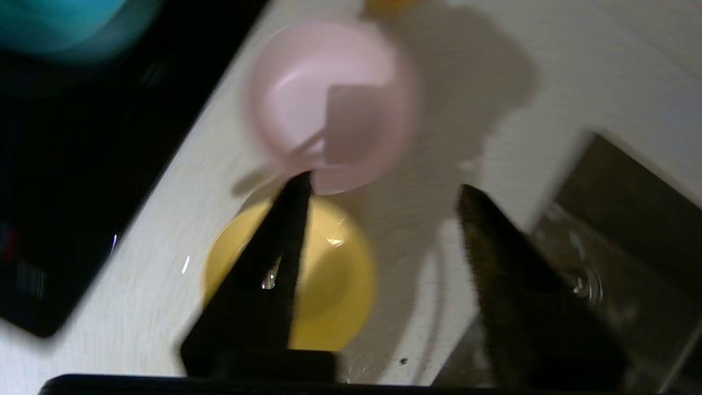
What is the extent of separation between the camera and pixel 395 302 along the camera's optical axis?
322 millimetres

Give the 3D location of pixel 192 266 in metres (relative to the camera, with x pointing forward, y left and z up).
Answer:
(0.290, 0.131, -0.050)

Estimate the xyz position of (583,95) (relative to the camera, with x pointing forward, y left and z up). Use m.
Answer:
(0.347, -0.224, 0.106)

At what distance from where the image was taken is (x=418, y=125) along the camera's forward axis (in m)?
0.33

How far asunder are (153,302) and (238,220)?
98mm

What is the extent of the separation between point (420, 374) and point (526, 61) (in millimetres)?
308

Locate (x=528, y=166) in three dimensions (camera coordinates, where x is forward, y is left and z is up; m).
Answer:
(0.341, -0.167, 0.036)

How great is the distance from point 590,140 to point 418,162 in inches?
6.94

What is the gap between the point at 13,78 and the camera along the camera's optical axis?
26.6 centimetres

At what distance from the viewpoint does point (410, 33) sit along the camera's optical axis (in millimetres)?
323

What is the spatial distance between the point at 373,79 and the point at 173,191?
18.8 centimetres

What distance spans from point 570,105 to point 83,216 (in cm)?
43.8

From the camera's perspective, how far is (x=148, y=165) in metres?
0.28

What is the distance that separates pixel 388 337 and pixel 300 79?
0.782 feet

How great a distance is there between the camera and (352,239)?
11.77 inches

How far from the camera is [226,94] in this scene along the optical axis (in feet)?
0.94

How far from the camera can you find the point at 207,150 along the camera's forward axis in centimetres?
28.7

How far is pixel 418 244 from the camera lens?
0.33m
